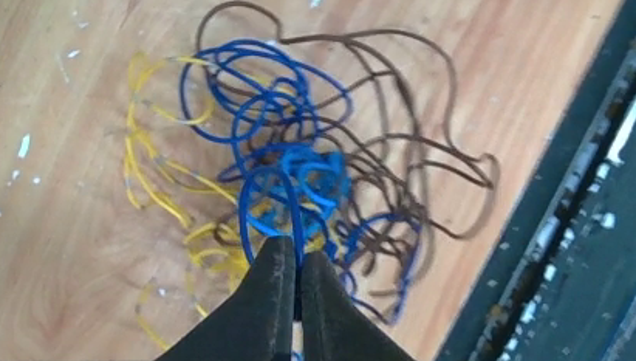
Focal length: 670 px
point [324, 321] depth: 9.8 centimeters
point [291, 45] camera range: 26.9 centimeters
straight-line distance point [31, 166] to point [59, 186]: 1.2 centimeters
